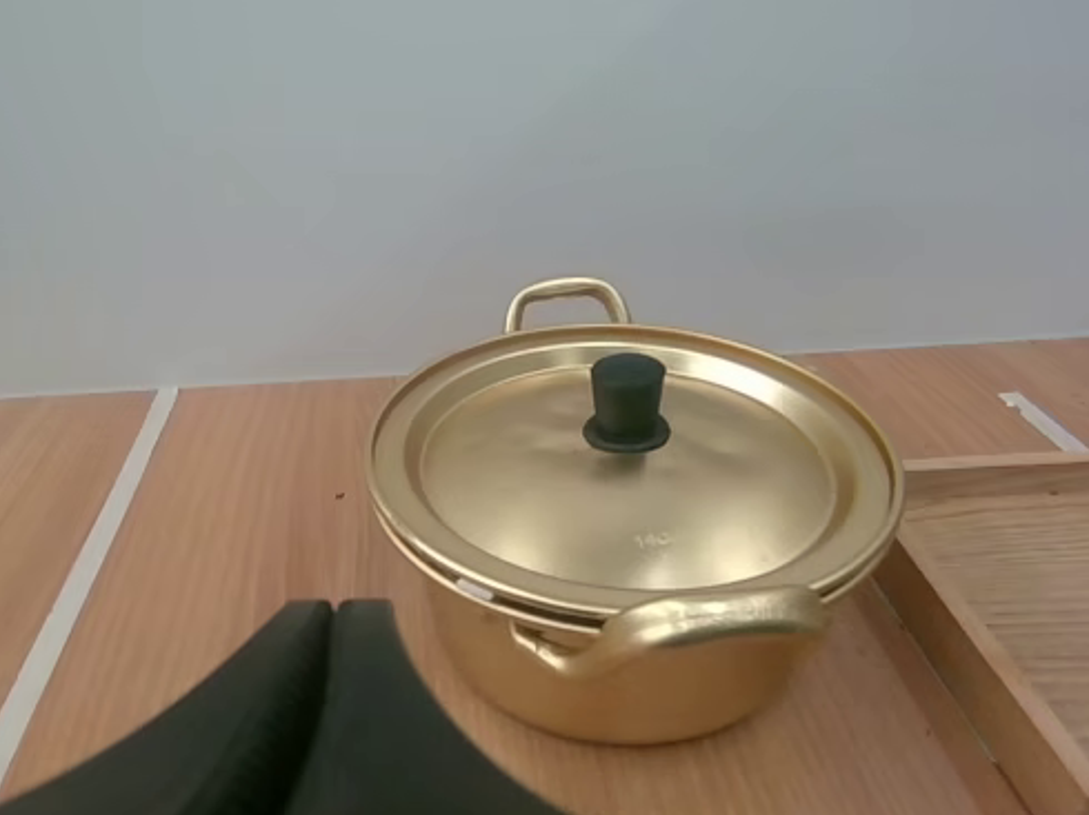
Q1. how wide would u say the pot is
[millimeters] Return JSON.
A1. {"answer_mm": 167}

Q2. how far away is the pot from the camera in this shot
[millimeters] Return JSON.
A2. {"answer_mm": 246}

